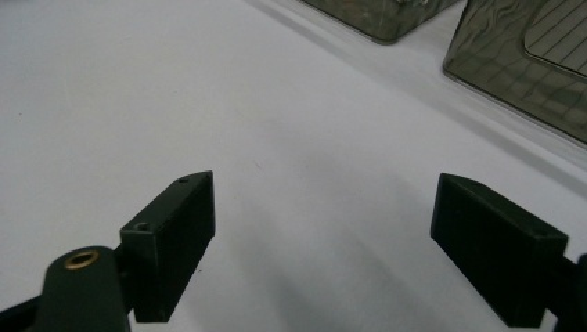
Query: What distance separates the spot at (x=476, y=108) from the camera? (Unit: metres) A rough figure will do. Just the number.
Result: 0.17
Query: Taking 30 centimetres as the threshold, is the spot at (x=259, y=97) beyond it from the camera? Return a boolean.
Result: False
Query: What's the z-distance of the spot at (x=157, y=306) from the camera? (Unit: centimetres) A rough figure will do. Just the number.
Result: 6
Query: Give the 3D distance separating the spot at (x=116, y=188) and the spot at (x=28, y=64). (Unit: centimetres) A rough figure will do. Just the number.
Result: 15
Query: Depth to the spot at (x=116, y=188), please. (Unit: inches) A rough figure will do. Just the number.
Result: 6
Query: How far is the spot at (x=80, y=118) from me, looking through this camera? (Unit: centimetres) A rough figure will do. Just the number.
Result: 18
